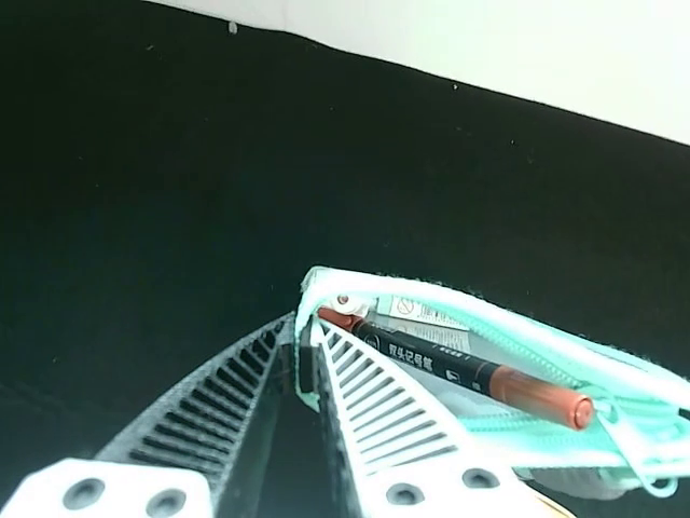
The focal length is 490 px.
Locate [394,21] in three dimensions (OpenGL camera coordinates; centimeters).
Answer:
(3.3, 16.4, -33.6)

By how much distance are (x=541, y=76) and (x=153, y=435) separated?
349mm

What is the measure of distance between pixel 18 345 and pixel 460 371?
248 millimetres

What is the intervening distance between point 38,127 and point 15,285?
98 millimetres

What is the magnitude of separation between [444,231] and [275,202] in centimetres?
11.1

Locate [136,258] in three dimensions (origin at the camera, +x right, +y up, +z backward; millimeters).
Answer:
(-124, 1, -291)

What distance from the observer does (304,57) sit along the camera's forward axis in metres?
0.332

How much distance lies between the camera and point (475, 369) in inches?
6.22

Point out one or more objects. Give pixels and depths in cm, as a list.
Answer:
- reddish-brown cap (537, 396): 14.3 cm
- mint-green soft fabric pouch (538, 425): 15.4 cm

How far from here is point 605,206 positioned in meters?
0.335

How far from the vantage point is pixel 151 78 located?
31.7 centimetres

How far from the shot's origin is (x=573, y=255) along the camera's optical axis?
325 millimetres

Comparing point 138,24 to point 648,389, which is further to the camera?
point 138,24

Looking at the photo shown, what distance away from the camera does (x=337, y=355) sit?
12.6 cm

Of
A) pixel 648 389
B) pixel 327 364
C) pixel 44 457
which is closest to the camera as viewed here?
pixel 327 364

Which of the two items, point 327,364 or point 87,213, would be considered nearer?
point 327,364

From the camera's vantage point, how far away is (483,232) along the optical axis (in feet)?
1.053

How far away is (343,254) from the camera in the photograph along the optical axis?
306 mm
